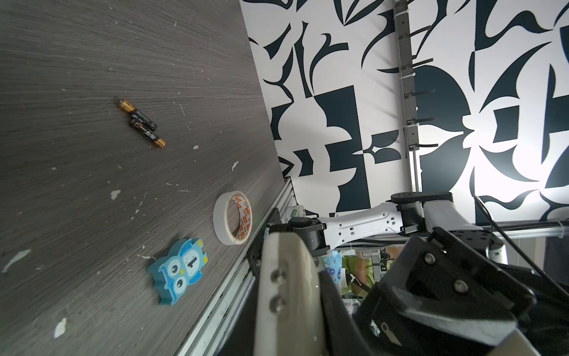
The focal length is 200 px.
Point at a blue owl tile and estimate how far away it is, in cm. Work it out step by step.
Location: (176, 270)
Endpoints: (166, 255), (192, 284)
Size in pixels = √((192 - 166)² + (284 - 255)²) = 39 px
Real size ≈ 5.0 cm
Distance = focal length · real size / size in pixels = 200 · 5.0 / 39 = 25.6 cm
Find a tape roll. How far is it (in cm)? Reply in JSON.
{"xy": [236, 198], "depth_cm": 39.4}
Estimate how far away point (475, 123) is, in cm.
60.1
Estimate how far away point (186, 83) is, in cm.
32.8
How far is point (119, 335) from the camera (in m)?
0.192
